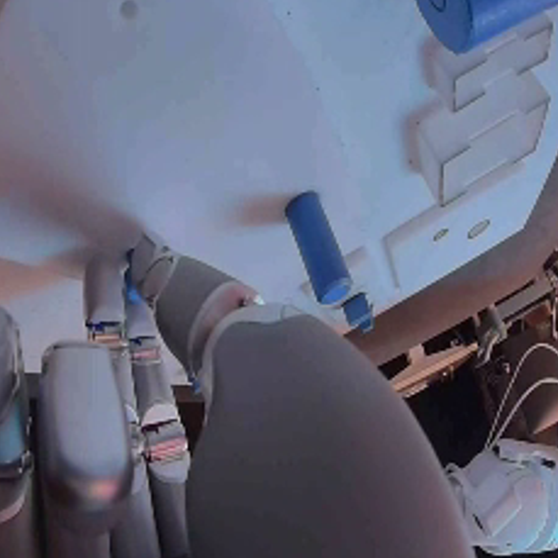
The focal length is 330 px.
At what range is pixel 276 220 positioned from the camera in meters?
0.173

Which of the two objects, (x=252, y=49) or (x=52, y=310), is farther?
(x=52, y=310)

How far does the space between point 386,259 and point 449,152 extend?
0.382ft

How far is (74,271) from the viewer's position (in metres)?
0.132

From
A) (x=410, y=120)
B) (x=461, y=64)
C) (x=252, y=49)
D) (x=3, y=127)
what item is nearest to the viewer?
(x=3, y=127)

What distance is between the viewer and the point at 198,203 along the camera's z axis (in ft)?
0.458

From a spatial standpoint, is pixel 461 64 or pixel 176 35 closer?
pixel 176 35

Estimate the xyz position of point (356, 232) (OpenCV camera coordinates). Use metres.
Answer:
(0.050, -0.025, 0.213)

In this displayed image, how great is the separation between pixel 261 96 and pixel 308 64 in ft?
0.061

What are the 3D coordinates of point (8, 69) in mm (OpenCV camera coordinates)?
(-68, -50, 64)

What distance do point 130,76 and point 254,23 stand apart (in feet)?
0.127

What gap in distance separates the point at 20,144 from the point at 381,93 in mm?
133

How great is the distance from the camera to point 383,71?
123mm

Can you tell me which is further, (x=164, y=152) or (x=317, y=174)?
(x=317, y=174)

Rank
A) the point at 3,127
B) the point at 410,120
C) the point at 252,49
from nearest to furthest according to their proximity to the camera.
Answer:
the point at 3,127 < the point at 252,49 < the point at 410,120

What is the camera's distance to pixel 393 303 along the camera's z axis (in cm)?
36.8

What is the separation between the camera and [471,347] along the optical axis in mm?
1451

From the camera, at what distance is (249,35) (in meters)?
0.095

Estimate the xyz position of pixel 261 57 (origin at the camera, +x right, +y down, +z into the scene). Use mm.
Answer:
(-3, -58, 102)

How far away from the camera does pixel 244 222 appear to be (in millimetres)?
163

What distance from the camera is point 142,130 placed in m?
0.102

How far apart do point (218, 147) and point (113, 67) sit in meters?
0.047

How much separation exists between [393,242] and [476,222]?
8.6cm
